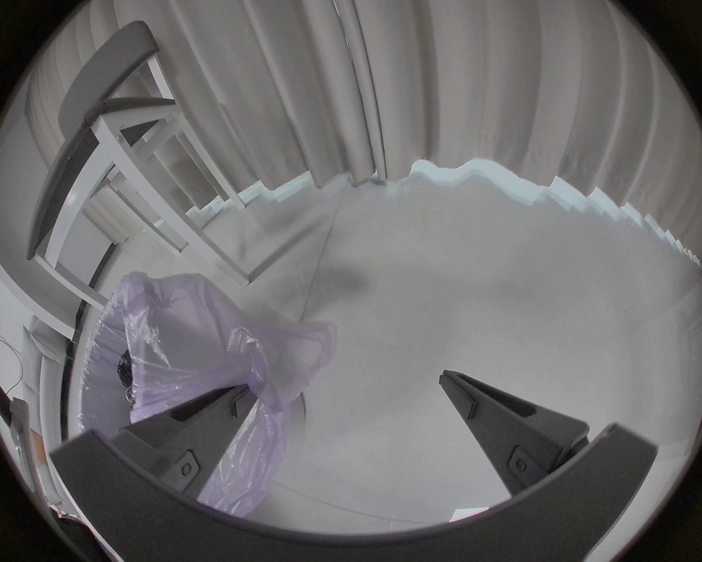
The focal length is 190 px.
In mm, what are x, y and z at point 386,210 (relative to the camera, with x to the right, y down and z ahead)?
(85, -168, 423)

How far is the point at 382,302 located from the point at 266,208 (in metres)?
0.492

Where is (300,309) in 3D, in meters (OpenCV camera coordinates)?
(-0.091, 0.050, 0.337)

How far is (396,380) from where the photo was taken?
0.792ft

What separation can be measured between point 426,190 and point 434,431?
0.497m

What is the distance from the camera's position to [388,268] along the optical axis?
0.341m

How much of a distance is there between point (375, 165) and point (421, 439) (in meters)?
0.547

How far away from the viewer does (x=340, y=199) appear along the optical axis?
488 millimetres

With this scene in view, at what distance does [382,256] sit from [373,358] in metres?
0.187

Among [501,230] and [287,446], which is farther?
[501,230]

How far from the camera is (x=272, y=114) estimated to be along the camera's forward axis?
1.310ft

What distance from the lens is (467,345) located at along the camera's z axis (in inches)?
9.43

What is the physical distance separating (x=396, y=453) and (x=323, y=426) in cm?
10.8

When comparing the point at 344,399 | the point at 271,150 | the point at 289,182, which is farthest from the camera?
the point at 289,182

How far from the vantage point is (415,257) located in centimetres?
33.9

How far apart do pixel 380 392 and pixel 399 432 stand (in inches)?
2.42

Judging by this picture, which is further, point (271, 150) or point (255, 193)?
point (255, 193)

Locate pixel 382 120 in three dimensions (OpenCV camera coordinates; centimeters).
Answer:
(6.8, -33.5, 31.6)

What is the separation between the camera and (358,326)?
296mm

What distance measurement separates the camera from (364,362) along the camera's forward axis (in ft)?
0.870

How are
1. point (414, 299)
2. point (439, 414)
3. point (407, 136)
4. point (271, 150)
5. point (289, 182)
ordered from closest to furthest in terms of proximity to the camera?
point (439, 414), point (414, 299), point (407, 136), point (271, 150), point (289, 182)

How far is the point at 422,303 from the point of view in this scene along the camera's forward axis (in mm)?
290

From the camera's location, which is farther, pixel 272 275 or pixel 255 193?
pixel 255 193
